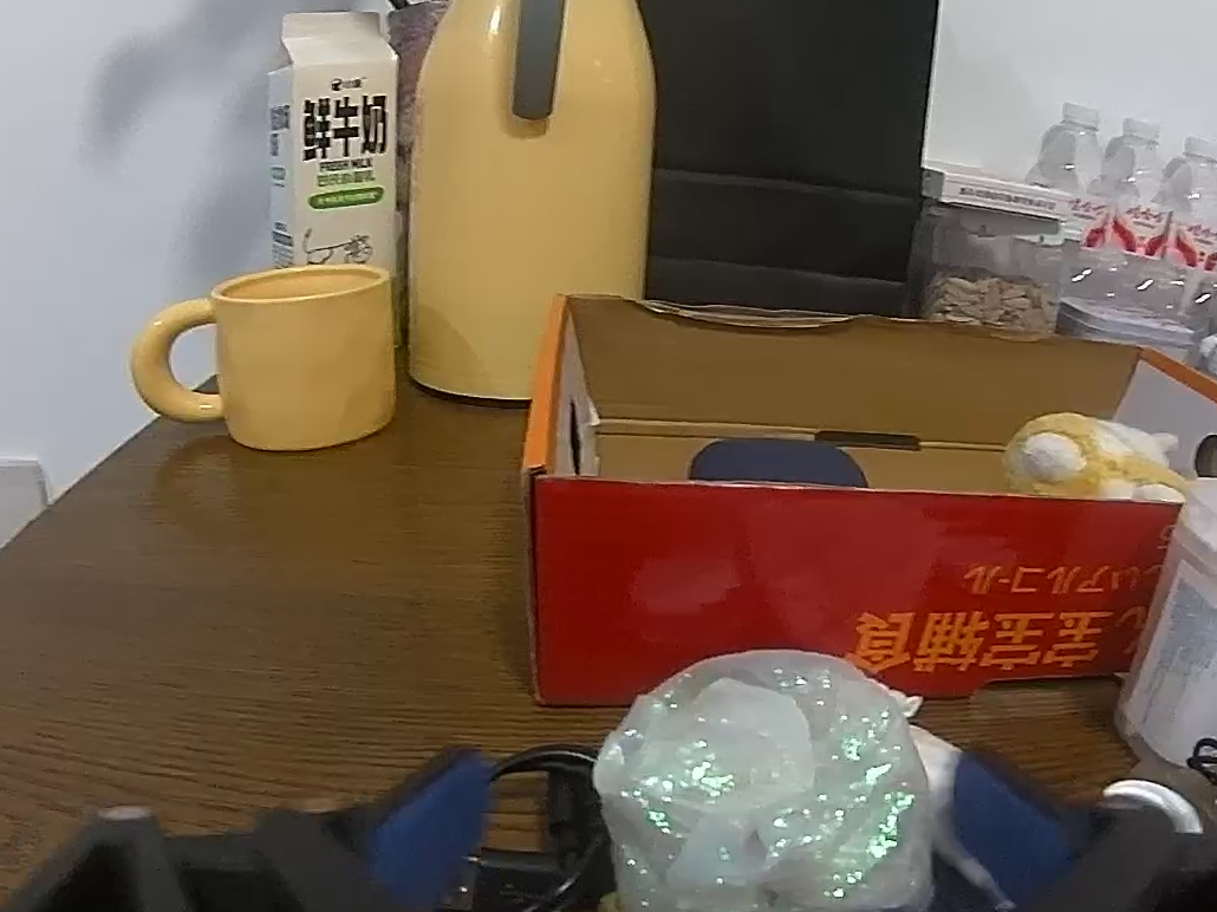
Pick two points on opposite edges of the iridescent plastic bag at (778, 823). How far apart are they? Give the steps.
Actual span ≈ 5.4 cm
Opposite edges: (614, 858), (928, 793)
Span in the image = √((928 − 614)² + (858 − 793)²) = 321 px
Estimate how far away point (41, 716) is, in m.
0.204
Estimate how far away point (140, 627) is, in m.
0.253
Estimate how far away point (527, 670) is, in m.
0.260
